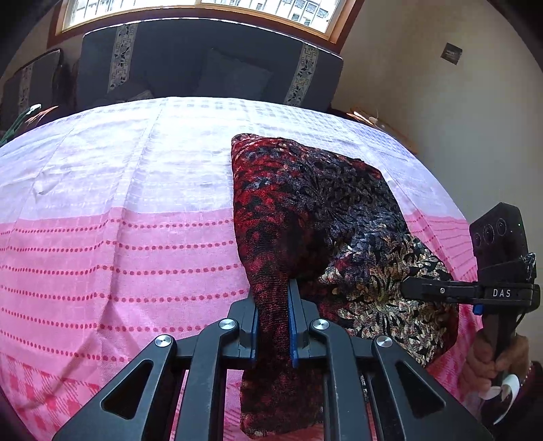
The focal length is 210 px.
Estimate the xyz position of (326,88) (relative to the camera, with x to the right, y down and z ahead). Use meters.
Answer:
(0.339, -0.875, 1.043)

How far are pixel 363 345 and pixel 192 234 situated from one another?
14.5 cm

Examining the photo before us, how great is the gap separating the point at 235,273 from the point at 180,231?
57 mm

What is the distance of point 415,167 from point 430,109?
1.209 meters

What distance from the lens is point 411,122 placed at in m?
1.234

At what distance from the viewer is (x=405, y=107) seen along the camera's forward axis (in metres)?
1.238

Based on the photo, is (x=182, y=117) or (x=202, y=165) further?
(x=182, y=117)

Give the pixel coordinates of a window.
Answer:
[203, 6]

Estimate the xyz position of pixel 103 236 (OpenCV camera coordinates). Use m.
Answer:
(-0.139, 0.006, 0.131)

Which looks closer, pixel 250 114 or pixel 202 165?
pixel 202 165

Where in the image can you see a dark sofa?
[169,51]

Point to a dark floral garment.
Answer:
(315, 210)

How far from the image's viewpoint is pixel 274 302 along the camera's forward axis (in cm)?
9.5

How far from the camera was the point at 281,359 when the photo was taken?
8.4 centimetres

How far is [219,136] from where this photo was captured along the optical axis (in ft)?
0.862

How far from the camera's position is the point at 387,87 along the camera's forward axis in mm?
1260

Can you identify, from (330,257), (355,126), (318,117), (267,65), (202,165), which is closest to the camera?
(330,257)

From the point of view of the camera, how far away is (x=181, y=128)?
0.253 metres

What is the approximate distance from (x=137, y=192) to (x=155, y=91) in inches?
38.60

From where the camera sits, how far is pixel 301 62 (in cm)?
88.4
